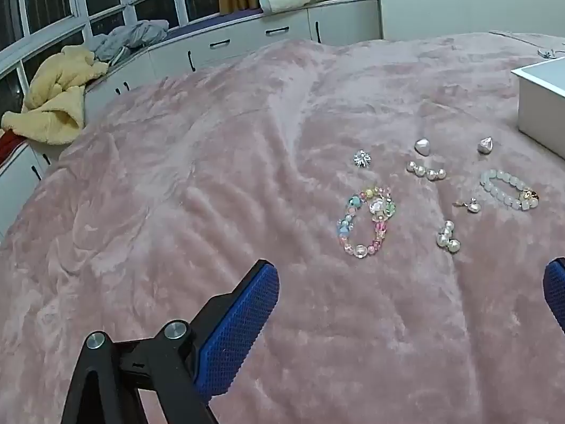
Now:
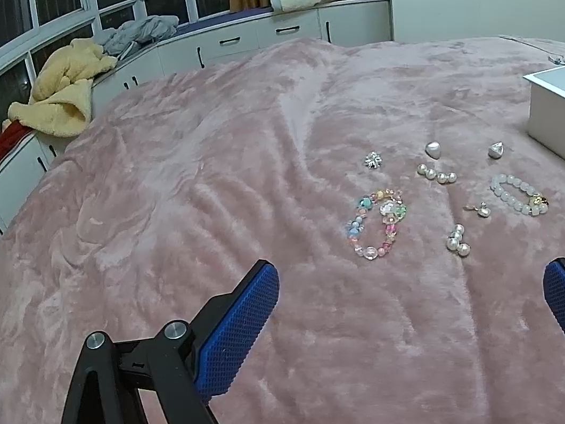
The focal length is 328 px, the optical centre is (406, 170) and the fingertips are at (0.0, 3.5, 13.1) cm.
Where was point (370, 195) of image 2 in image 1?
[360, 194]
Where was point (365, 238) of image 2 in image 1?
[356, 237]
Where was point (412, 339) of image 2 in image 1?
[405, 336]
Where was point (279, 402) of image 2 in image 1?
[275, 404]
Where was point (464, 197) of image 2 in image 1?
[454, 194]
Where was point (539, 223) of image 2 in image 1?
[530, 218]
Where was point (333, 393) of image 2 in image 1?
[327, 393]
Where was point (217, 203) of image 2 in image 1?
[208, 206]
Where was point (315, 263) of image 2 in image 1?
[307, 263]
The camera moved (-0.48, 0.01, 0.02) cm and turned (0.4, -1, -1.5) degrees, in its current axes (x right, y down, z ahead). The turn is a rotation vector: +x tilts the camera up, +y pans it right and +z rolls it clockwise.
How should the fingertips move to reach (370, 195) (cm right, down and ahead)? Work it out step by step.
Match in image 1: (360, 194)
Lens distortion: small
Corrected for the turn = (360, 194) rotated by (-0.4, 1, 1.5) degrees = (365, 195)
Parallax in x = 365 - 370 = -5 px, too small to triangulate
Depth by eye ≈ 34.1 cm
Right of the camera = (x - centre x) · depth / focal length = (370 - 406) · 34.1 / 328 = -3.7 cm
Down from the camera = (y - centre y) · depth / focal length = (195 - 170) · 34.1 / 328 = 2.6 cm
Offset = (right, down, depth) - fingertips = (-3.7, 2.6, 34.1) - (0.0, 3.5, 13.1) = (-3.7, -0.9, 21.0) cm
Between the fingers? no
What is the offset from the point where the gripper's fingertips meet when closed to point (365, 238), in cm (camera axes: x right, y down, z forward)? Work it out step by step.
Match in image 1: (356, 237)
Lens distortion: small
Corrected for the turn = (356, 237) rotated by (-0.4, 1, 1.5) degrees = (360, 238)
Parallax in x = 360 - 365 = -5 px, too small to triangulate
Depth by eye ≈ 29.6 cm
Right of the camera = (x - centre x) · depth / focal length = (365 - 406) · 29.6 / 328 = -3.7 cm
Down from the camera = (y - centre y) · depth / focal length = (238 - 170) · 29.6 / 328 = 6.1 cm
Offset = (right, down, depth) - fingertips = (-3.7, 6.1, 29.6) - (0.0, 3.5, 13.1) = (-3.7, 2.6, 16.5) cm
Between the fingers? no
